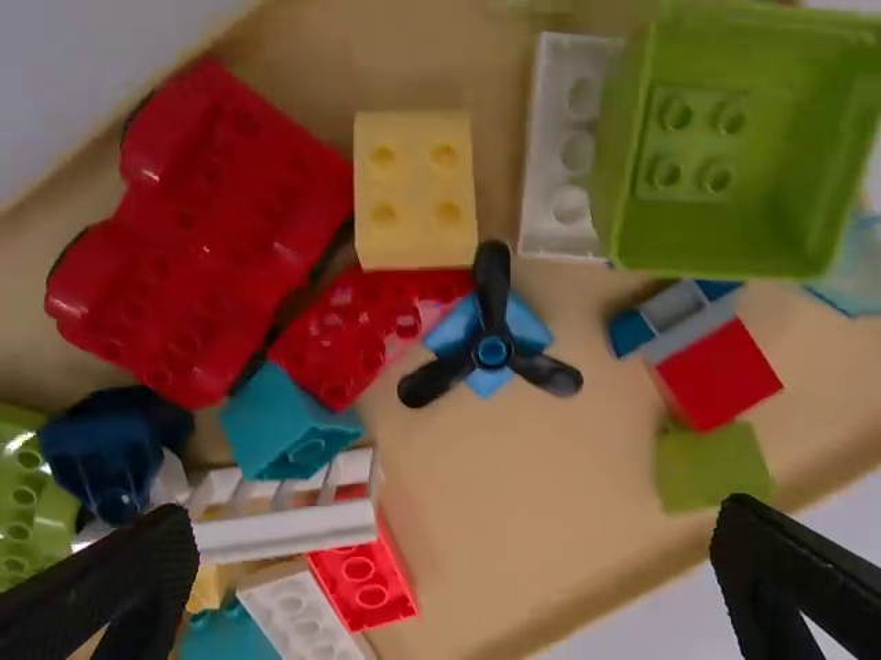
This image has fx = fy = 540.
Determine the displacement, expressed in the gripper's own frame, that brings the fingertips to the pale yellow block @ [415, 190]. 1.1 cm to the left, 4.4 cm up, 7.9 cm forward
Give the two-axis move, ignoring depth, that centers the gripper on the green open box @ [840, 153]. 10.0 cm to the right, 5.4 cm up
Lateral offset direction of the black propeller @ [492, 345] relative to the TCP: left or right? right
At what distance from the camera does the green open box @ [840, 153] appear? 13.8 cm
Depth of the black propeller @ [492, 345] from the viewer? 17.1 cm
